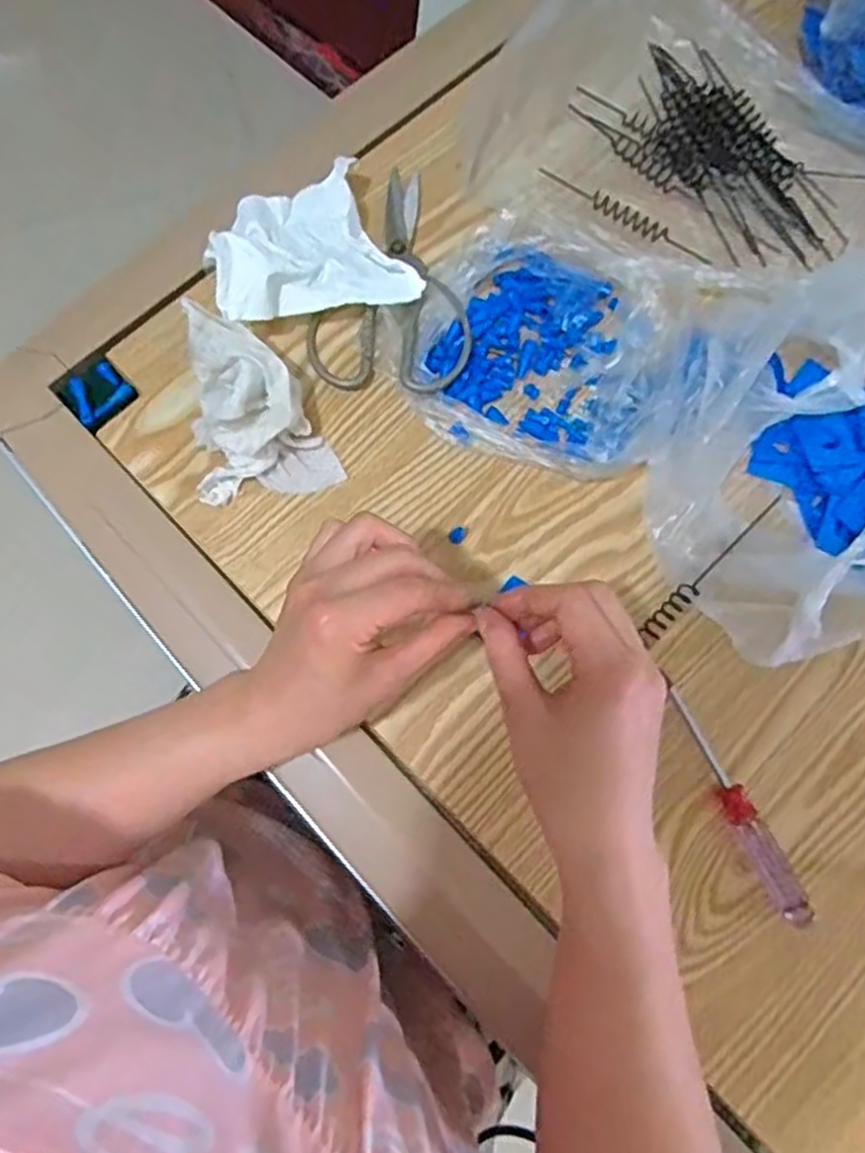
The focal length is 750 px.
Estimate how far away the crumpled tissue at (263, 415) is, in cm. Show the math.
Edges: (214, 313), (214, 506)
Real size ≈ 12.1 cm
Size in the image = 506 - 313 = 193 px
Depth = focal length * real size / size in the image = 750 * 12.1 / 193 = 47.0 cm
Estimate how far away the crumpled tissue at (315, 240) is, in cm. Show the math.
Edges: (222, 317), (383, 251)
Real size ≈ 11.7 cm
Size in the image = sqrt((383 - 222)^2 + (317 - 251)^2) = 174 px
Depth = focal length * real size / size in the image = 750 * 11.7 / 174 = 50.4 cm
